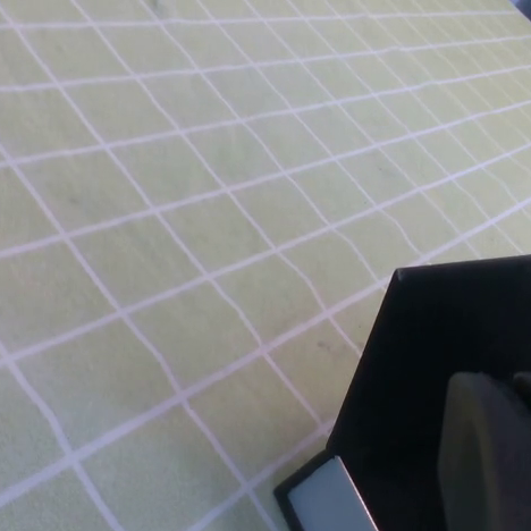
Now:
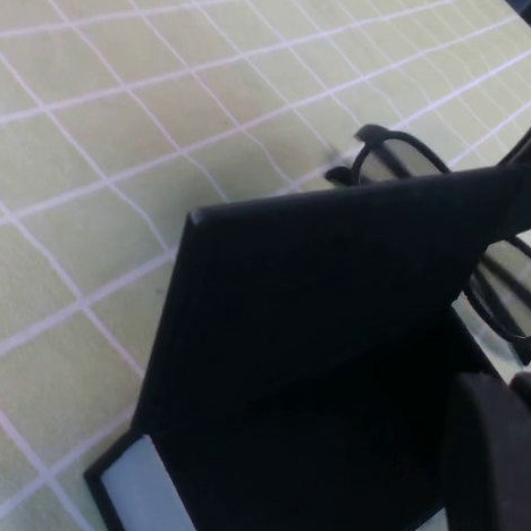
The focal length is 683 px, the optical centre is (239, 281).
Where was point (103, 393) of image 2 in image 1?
[283, 425]
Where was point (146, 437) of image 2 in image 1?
[337, 458]
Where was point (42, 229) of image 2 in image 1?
[231, 288]
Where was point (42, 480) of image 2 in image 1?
[243, 491]
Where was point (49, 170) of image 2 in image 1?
[232, 240]
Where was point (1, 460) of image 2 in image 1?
[213, 471]
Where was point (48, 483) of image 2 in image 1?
[248, 494]
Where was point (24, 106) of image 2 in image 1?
[211, 187]
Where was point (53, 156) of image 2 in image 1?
[235, 228]
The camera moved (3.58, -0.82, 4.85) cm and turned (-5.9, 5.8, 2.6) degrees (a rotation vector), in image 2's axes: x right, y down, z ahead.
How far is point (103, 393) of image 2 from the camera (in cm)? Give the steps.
In image 1: (283, 425)
Lens distortion: small
Corrected for the turn = (283, 425) rotated by (5.9, -5.8, -2.6) degrees = (218, 352)
Disparity in x = 218 - 103 = 115 px
Pixels from centre = 218 - 239 = -21 px
Depth = (focal length * move right - pixels from centre * move ahead) / disparity = (683 * 3.58 - (-21) * 4.85) / 115 = (2445.14 - (-101.85)) / 115 = 2546.99 / 115 = 22.1 cm
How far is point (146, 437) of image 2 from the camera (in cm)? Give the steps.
In image 1: (337, 458)
Lens distortion: small
Corrected for the turn = (337, 458) rotated by (5.9, -5.8, -2.6) degrees = (272, 380)
Disparity in x = 272 - 146 = 126 px
Pixels from centre = 272 - 239 = 33 px
Depth = (focal length * move right - pixels from centre * move ahead) / disparity = (683 * 3.58 - 33 * 4.85) / 126 = (2445.14 - 160.05) / 126 = 2285.09 / 126 = 18.1 cm
